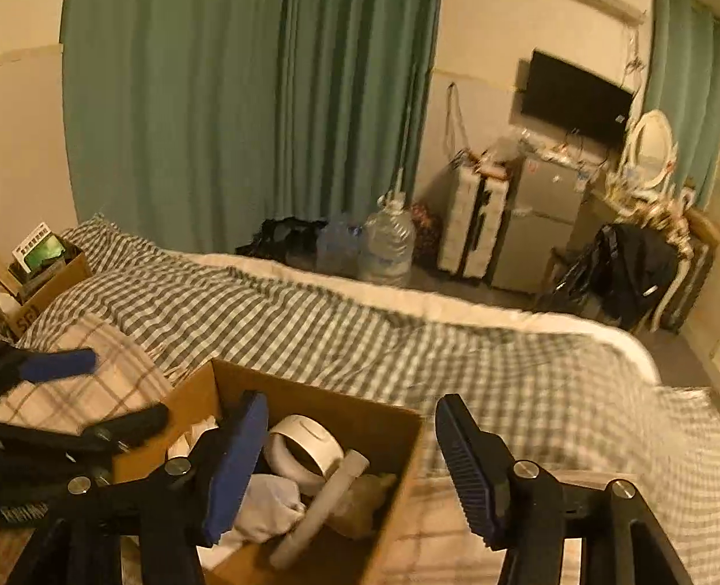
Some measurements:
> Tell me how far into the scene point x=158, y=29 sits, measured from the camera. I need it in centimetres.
81.8
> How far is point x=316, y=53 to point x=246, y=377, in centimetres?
218.4
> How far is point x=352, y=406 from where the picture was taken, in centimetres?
29.3
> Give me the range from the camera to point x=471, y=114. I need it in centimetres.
186.2
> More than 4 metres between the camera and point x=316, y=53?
No
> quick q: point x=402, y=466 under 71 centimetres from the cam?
Yes
